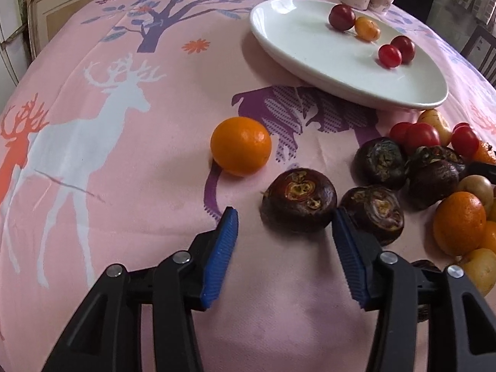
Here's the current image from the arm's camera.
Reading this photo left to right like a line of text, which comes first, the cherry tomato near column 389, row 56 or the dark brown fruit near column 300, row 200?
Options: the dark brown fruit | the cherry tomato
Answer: the dark brown fruit
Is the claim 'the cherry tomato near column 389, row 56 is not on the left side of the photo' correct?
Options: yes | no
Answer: yes
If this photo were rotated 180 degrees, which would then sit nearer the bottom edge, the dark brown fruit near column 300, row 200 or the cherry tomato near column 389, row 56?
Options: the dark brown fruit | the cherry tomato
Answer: the cherry tomato
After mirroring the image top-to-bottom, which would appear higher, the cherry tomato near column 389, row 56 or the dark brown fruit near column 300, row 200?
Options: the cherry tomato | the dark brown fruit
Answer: the dark brown fruit
